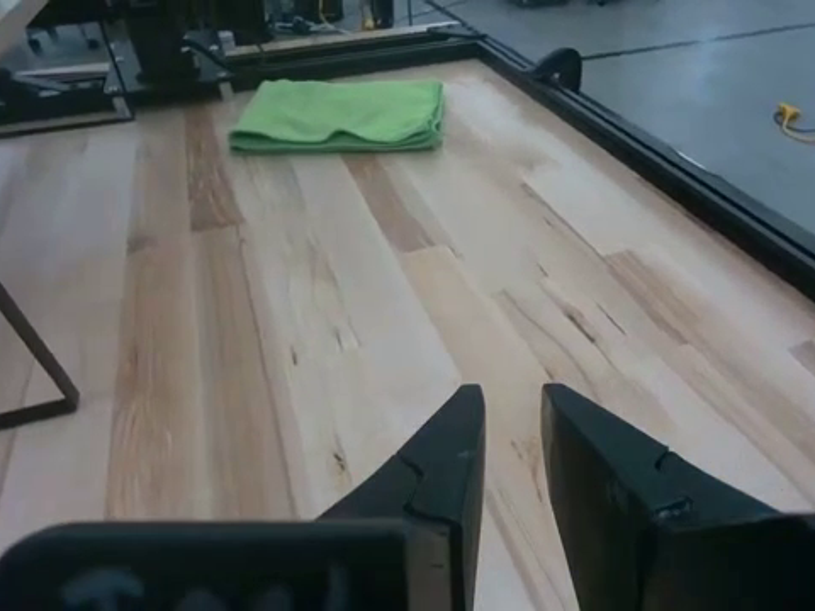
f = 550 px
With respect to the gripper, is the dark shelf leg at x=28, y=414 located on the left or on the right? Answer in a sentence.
Pretty sure it's left.
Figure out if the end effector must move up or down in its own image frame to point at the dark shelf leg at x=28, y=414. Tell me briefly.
Direction: down.
